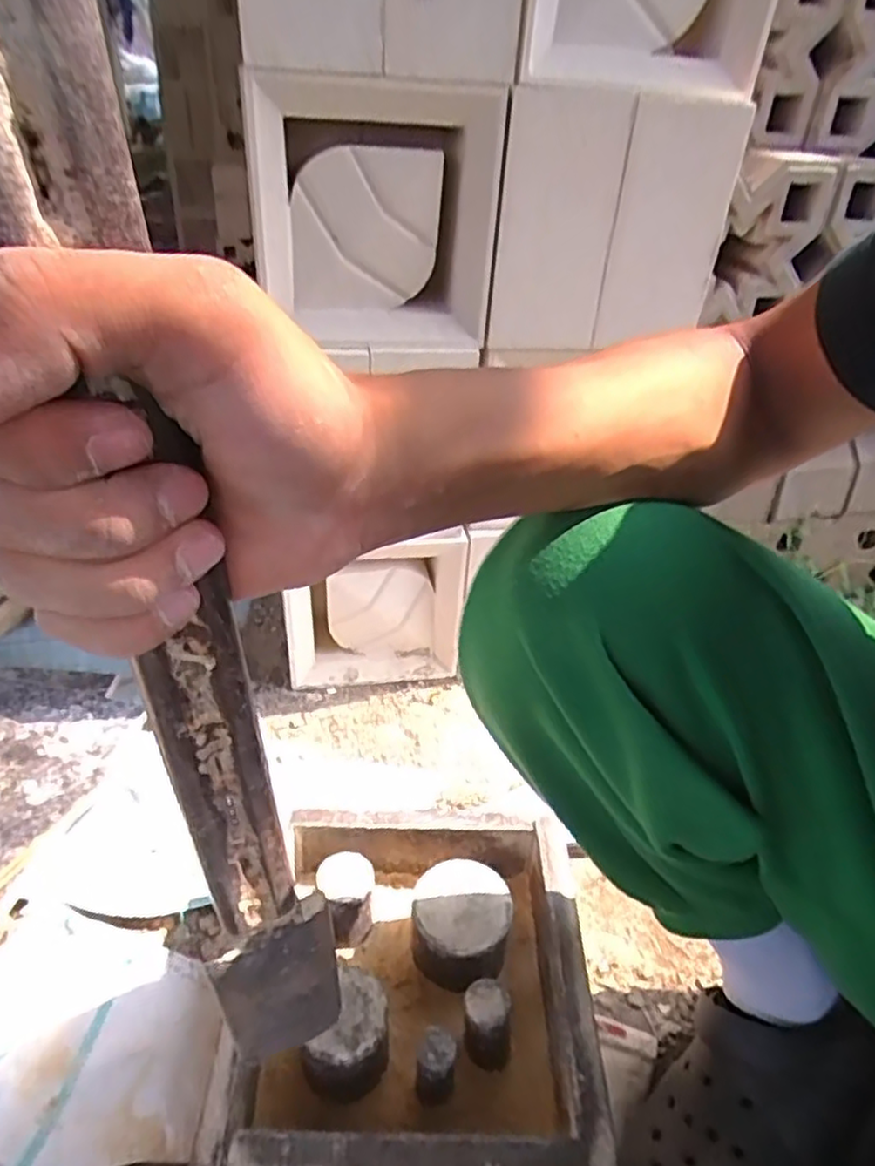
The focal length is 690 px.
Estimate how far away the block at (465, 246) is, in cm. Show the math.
Edges: (477, 87), (479, 346)
True span ≈ 23.4 cm
Span in the image = √((479 - 477)² + (346 - 87)²) = 259 px
Depth = focal length × true span / span in the image = 690 × 23.4 / 259 = 62.3 cm
